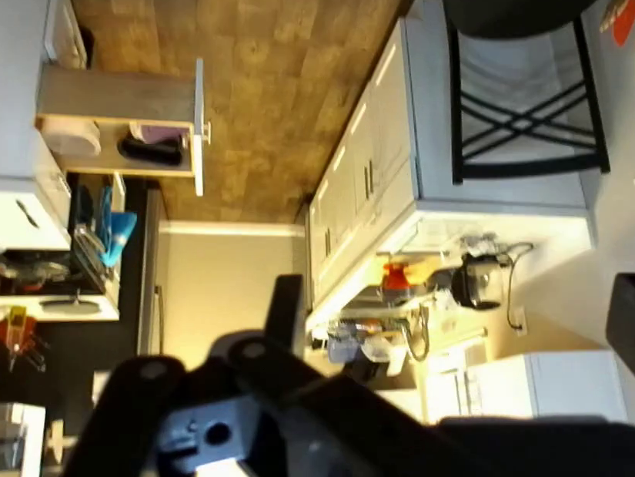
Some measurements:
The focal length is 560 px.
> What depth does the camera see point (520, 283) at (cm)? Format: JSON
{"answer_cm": 238.4}
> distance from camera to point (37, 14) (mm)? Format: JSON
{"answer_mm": 1661}
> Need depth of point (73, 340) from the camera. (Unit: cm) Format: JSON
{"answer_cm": 334.3}
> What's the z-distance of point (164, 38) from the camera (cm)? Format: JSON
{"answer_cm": 227.4}
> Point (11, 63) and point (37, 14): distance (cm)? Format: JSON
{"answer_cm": 17.9}
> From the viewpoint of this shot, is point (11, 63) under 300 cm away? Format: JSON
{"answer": true}
